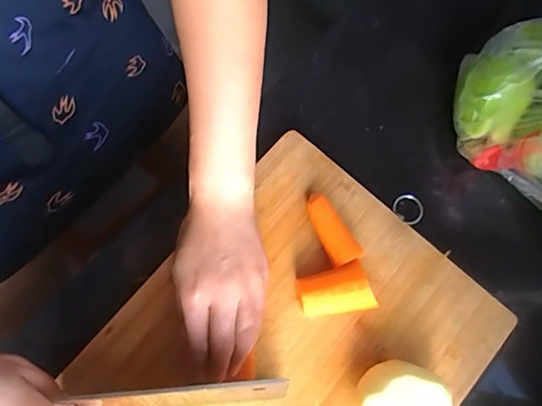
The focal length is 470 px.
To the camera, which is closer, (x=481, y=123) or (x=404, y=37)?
(x=481, y=123)

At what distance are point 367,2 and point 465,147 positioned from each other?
66.2 cm

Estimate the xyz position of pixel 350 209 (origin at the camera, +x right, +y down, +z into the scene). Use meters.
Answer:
(0.074, 0.006, 0.450)

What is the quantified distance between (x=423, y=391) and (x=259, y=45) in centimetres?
29.4

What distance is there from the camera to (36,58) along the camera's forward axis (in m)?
0.431

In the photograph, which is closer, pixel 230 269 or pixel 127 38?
pixel 230 269

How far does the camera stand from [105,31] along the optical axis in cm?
51.7

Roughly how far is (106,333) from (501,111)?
1.315ft

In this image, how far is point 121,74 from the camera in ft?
1.819

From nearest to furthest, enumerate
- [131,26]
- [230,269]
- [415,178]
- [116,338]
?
[230,269], [116,338], [415,178], [131,26]

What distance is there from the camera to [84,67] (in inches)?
20.40

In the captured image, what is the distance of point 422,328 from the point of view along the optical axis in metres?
0.426

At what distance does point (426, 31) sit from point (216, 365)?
2.774ft

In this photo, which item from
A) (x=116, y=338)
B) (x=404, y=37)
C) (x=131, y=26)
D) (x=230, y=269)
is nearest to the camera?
(x=230, y=269)

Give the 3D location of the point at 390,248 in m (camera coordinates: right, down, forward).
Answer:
(0.110, 0.042, 0.442)

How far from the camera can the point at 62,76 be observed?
0.486 m

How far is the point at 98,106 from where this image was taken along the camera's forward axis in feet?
1.818

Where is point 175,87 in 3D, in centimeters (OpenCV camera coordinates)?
(-12.8, -15.6, 63.0)

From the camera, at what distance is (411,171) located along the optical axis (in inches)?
19.04

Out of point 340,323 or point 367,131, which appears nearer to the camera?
point 340,323

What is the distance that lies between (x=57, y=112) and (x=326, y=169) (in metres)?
0.312

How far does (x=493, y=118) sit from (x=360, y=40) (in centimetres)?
71.0

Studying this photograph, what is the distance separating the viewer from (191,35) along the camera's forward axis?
33.5 cm
